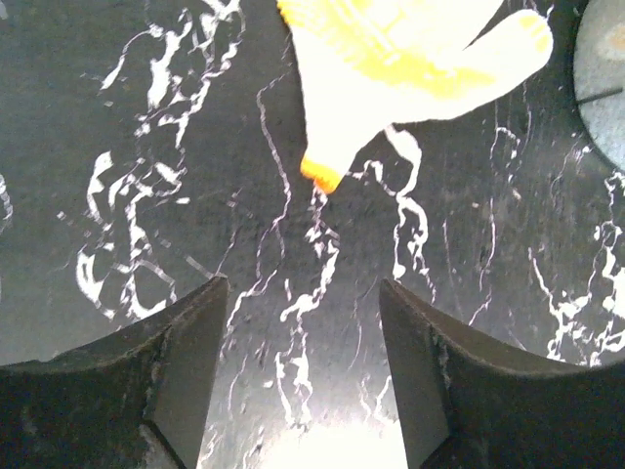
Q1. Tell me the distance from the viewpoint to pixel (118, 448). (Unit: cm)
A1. 7

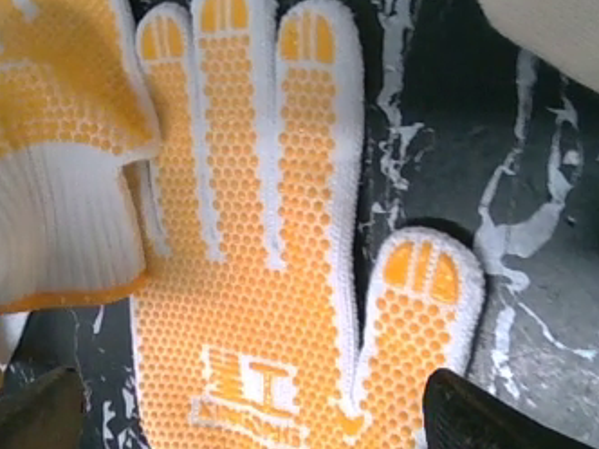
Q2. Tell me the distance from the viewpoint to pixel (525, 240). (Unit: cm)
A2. 18

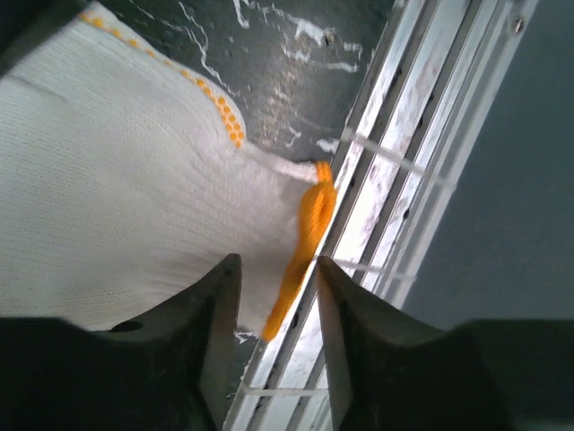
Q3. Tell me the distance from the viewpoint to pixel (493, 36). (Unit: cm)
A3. 21

